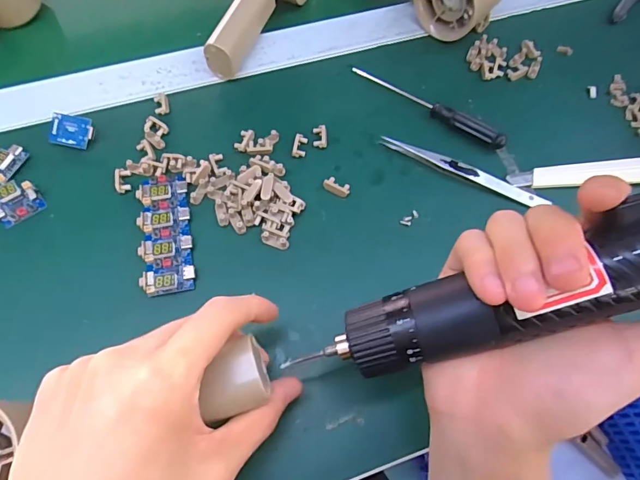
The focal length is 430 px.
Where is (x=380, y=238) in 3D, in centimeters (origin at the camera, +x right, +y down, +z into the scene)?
(4.2, -0.1, 29.3)

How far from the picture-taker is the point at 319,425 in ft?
0.809

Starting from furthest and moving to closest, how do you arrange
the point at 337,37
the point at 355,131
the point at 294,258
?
the point at 337,37 → the point at 355,131 → the point at 294,258

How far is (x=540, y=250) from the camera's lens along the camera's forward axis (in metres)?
0.168

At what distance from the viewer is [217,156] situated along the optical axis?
0.311 meters

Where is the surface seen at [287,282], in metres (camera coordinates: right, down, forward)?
(-0.022, 0.028, 0.286)

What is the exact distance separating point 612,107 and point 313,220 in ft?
0.865

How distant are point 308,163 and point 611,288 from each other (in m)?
0.209

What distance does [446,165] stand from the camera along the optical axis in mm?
312

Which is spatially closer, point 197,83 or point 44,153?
point 44,153

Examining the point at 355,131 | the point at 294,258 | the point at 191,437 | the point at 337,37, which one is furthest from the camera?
the point at 337,37

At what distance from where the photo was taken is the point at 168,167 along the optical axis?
307 mm

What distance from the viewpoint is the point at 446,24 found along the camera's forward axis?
0.360 metres

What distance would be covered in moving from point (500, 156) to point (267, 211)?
0.182 meters

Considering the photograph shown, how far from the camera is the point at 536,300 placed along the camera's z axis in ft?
0.537

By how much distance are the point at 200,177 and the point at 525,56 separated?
0.941ft

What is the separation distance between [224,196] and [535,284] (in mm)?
206

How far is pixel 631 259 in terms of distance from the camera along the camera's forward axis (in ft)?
0.547

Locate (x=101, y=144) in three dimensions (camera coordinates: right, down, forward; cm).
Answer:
(-16.2, -7.0, 31.5)

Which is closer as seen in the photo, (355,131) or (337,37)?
(355,131)

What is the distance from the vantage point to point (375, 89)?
34.8 cm

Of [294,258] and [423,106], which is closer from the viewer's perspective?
[294,258]

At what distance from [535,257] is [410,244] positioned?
12.4 centimetres
